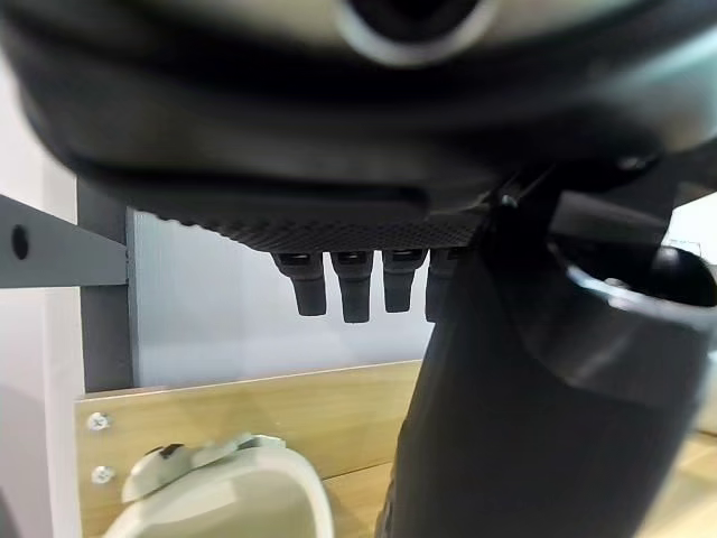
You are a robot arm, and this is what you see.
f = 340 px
Point [361, 424] and point [411, 235]: distance?
a: 20 centimetres
b: 9 centimetres
Answer: a
What distance separates point [582, 304] from the camera?
a: 11 centimetres
b: 5 centimetres
c: 24 centimetres
Answer: b
Tell me by how much point [361, 424] is farther from the camera than point [248, 391].
a: 2 centimetres
b: 10 centimetres
c: 3 centimetres
d: 6 centimetres
Answer: c
Measure the straight-line distance from point [248, 391] to point [541, 297].
a: 20 centimetres
b: 13 centimetres
c: 32 centimetres
Answer: a
How far from the camera would you say point [599, 341] is?
a: 5 centimetres
b: 3 centimetres
c: 2 centimetres
Answer: a
